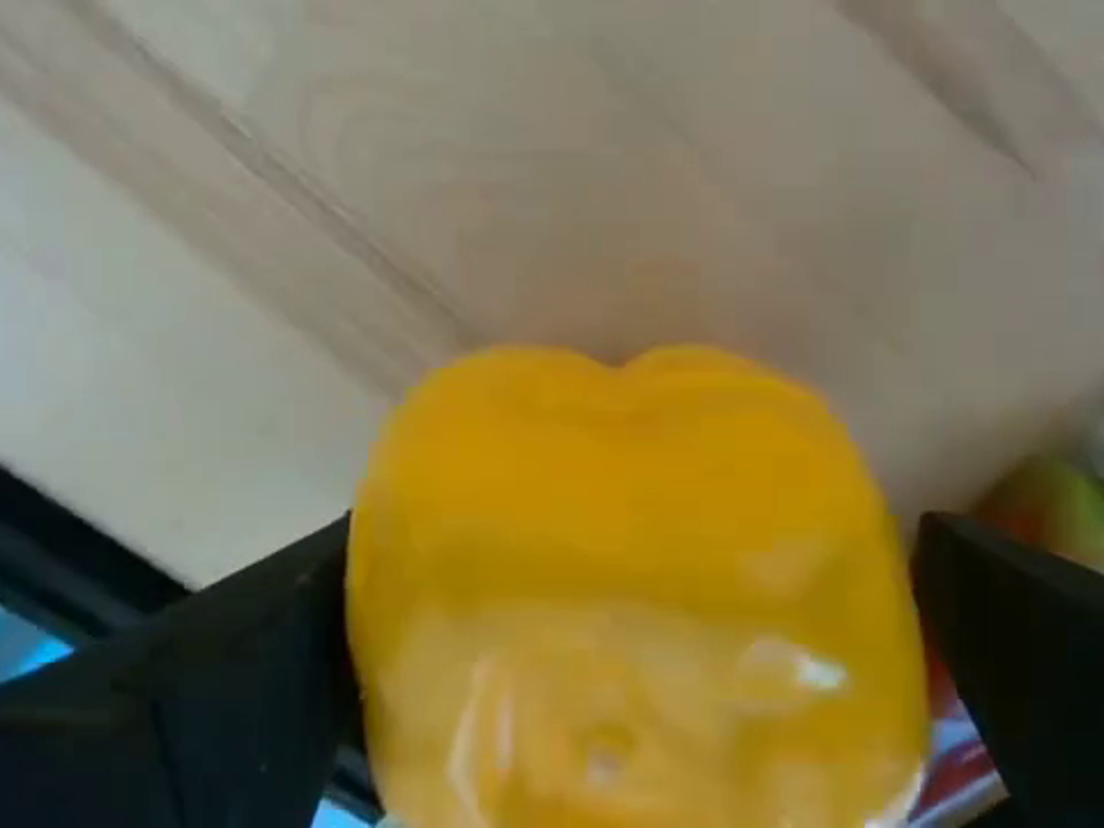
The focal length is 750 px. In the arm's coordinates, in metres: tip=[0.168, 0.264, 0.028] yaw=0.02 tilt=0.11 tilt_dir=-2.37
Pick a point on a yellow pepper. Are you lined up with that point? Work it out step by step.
Yellow pepper: at (638, 640)
Spot straight below the gripper: (654, 541)
Error right in the picture ≈ -0.002 m
Error up in the picture ≈ 0.010 m (measured parallel to the ground, though from here the point appears below the landing spot)
Picture right, in the arm's axes = (cos(yaw), sin(yaw)) = (cos(0.02), sin(0.02)) = (1.000, 0.020)
Picture up, in the arm's axes = (-sin(yaw), cos(yaw)) = (-0.020, 1.000)
Move = error right × picture right + error up × picture up = -0.002 × (1.000, 0.020) + 0.010 × (-0.020, 1.000) = (-0.002, 0.010) m
Target = tip + move = (0.168, 0.264) + (-0.002, 0.010) = (0.166, 0.274) m
Length of the move = √((-0.002)² + 0.010²) = 0.010 m
Lined up (within 0.02 m)? 0.010 < 0.02, so yes
